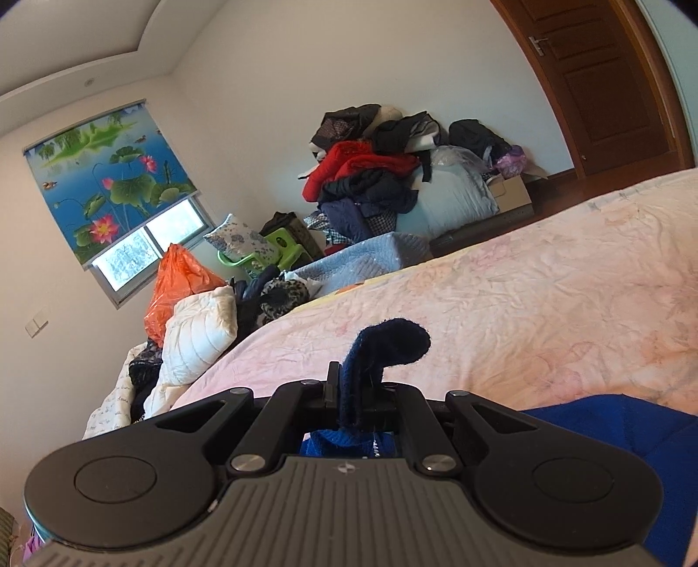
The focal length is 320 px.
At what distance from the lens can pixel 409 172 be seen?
1.776 metres

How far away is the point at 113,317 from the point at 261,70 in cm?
224.5

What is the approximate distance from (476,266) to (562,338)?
25.4 cm

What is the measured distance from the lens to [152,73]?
2.253 meters

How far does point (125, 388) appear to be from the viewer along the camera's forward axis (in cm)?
96.9

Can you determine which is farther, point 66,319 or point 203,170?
point 203,170

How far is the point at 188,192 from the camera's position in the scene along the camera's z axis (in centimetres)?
253.6

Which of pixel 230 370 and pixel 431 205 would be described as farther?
pixel 431 205

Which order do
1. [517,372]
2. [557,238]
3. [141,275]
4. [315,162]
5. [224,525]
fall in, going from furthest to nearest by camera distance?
[315,162] → [141,275] → [557,238] → [517,372] → [224,525]

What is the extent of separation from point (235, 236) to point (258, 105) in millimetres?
1167

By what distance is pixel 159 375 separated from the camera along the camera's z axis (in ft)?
3.351

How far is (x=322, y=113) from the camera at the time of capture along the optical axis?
2.243m

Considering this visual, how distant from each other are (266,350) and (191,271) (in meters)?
0.665

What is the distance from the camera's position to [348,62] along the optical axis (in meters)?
1.922

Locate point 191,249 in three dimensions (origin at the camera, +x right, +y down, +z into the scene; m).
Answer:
(-1.269, -0.359, 2.464)

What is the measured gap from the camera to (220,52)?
7.183 feet

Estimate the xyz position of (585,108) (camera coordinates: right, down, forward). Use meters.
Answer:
(1.529, -1.176, 1.410)
